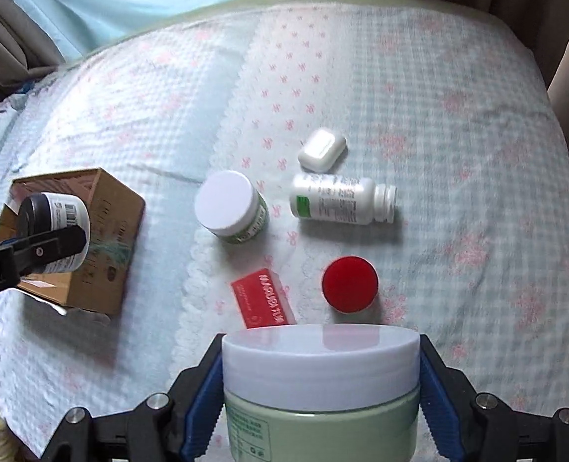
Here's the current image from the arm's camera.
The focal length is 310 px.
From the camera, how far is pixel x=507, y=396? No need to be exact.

approximately 21 cm

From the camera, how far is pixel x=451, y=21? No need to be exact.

approximately 40 cm

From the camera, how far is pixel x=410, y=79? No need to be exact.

approximately 37 cm

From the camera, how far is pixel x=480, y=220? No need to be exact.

approximately 28 cm

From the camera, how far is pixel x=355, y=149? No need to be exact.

approximately 35 cm

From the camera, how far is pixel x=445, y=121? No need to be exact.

approximately 34 cm

